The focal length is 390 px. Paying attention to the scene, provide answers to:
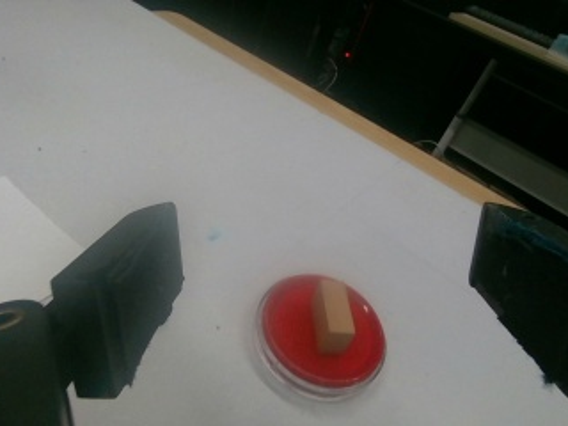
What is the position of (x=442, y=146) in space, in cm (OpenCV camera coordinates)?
(68.8, -28.8, 164.6)

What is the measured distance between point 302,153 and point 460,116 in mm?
1398

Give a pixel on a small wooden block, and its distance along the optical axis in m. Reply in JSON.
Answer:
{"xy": [332, 316], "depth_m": 0.205}

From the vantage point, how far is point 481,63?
148.2 centimetres

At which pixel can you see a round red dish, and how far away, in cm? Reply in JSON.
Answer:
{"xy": [293, 350], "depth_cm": 20.9}

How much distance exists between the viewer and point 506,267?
8.4 centimetres

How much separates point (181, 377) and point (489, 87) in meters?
1.66

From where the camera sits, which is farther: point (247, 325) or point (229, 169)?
point (229, 169)

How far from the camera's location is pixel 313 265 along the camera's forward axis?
285 millimetres

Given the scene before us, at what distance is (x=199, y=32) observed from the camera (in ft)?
2.09

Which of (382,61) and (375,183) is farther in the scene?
(382,61)

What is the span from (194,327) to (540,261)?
7.40 inches

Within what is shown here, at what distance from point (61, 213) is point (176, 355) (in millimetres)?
129

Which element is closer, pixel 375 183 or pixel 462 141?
pixel 375 183

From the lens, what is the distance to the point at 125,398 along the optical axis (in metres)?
0.18

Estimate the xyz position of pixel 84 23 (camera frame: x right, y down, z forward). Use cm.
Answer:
(-25.7, -24.4, 50.2)

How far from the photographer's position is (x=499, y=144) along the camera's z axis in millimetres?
1560

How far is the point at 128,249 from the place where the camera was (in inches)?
2.94

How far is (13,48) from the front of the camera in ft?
1.33
